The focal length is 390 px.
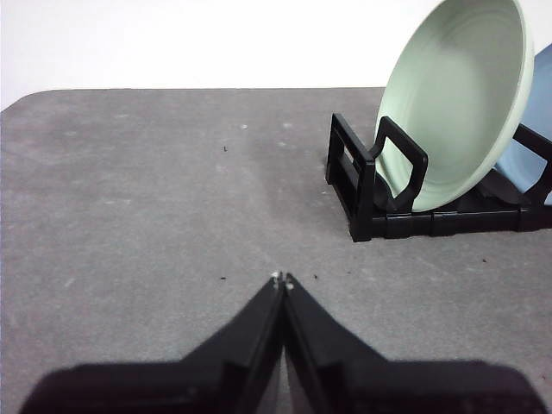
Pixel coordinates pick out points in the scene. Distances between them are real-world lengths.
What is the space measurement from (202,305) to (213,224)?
3.83 inches

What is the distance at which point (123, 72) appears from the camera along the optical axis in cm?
68.8

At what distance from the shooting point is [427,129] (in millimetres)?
390

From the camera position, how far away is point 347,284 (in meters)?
0.298

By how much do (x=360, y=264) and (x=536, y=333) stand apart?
0.413 feet

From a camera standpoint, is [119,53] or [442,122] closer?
[442,122]

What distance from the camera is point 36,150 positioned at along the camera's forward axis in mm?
480

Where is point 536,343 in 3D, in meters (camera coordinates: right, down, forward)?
(0.165, 0.089, 0.256)

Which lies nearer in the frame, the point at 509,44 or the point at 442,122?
the point at 509,44

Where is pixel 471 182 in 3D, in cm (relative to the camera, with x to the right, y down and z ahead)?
(14.2, -1.9, 29.7)

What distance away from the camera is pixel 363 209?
0.330 m

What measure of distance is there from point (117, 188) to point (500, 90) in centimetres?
36.1

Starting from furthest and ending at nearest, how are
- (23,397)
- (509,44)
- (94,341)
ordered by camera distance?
(509,44) > (94,341) > (23,397)

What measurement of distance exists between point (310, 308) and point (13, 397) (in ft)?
0.694

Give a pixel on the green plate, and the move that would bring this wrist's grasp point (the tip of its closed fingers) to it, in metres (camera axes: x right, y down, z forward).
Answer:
(455, 102), offset (0.157, -0.123, 0.225)

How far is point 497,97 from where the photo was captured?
306 mm

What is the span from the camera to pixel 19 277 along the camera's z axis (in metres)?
0.296

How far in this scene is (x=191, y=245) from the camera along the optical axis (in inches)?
13.09
